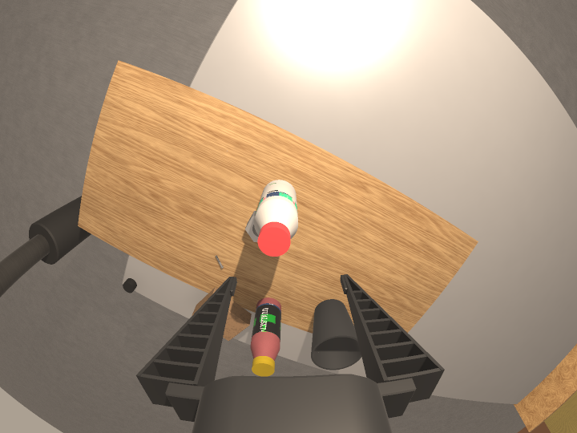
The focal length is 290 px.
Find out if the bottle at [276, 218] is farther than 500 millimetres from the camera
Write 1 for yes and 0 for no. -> 0
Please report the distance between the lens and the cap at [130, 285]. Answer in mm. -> 433 millimetres
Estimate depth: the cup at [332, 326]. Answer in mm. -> 380 millimetres
